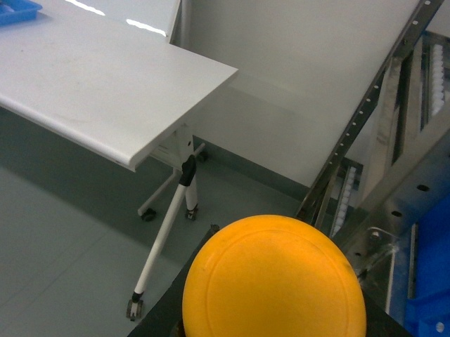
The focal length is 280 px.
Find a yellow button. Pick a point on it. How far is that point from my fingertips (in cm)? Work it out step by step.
Where the fingertips would meet: pixel (254, 237), depth: about 10.1 cm
Yellow button: pixel (274, 277), depth: about 6.2 cm
Ahead = object depth - fingertip depth = 6.2 - 10.1 = -3.9 cm
Right of the fingertips: about 0.1 cm
Down from the fingertips: about 0.0 cm
Distance = sqrt(ahead^2 + right^2 + down^2) = sqrt((-3.9)^2 + 0.1^2 + 0.0^2) = 3.9 cm
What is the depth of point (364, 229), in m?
0.398
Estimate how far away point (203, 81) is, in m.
0.751
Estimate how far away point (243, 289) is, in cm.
6.1
